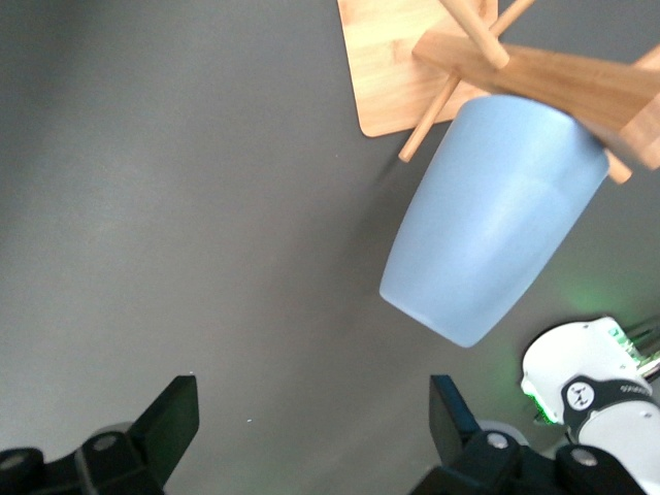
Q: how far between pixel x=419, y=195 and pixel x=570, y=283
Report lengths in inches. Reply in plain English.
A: Best guess: 19.8 inches.
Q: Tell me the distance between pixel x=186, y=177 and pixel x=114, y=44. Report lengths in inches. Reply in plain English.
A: The distance is about 6.1 inches.
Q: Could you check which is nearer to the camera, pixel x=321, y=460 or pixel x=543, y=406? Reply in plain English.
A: Pixel x=543, y=406 is closer to the camera.
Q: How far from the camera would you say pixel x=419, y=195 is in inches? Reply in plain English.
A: That's 8.3 inches.
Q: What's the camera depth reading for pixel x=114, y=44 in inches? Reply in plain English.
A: 16.2 inches from the camera.
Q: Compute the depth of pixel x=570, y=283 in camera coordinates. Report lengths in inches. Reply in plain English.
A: Somewhere near 23.4 inches.
